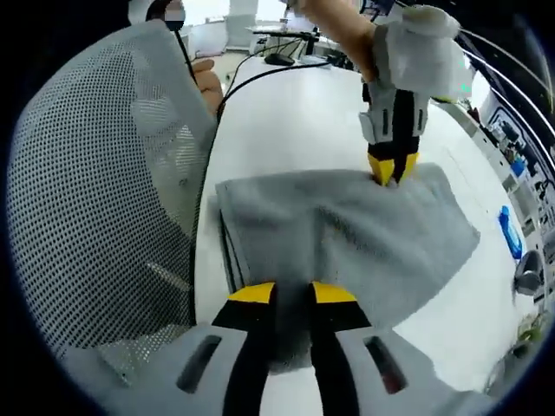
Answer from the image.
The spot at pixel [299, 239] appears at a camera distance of 14.4 cm.
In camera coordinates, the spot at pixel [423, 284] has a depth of 14.0 cm.
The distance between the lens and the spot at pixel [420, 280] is 14.2 cm.
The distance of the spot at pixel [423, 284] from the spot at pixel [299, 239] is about 14.7 cm.
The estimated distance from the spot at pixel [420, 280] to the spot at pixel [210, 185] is 24.7 cm.
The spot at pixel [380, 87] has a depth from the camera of 12.3 cm.
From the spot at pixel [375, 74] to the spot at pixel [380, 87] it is 1.2 cm.
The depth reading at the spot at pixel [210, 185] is 18.5 cm.
